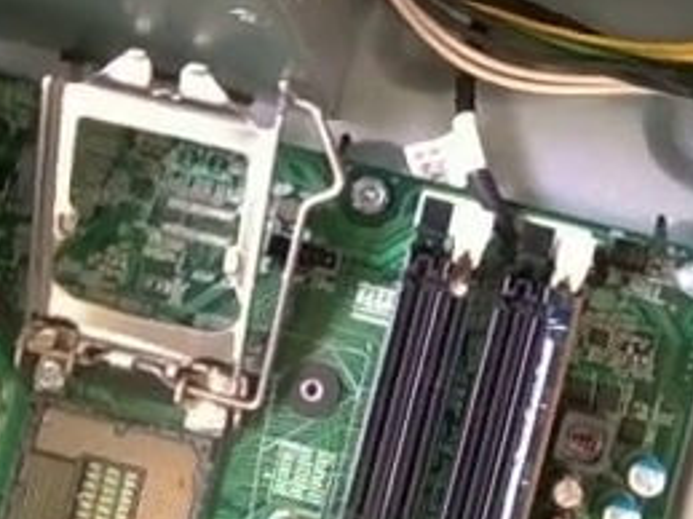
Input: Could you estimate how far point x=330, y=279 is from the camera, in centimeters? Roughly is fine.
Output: ~23 centimeters
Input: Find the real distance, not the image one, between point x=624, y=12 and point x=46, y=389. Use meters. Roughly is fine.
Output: ~0.15 meters
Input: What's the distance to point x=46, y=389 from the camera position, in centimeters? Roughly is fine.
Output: ~23 centimeters
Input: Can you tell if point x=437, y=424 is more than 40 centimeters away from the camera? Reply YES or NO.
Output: NO
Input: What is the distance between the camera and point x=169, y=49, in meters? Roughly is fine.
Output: ~0.20 meters
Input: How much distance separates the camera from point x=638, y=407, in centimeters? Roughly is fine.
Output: ~22 centimeters
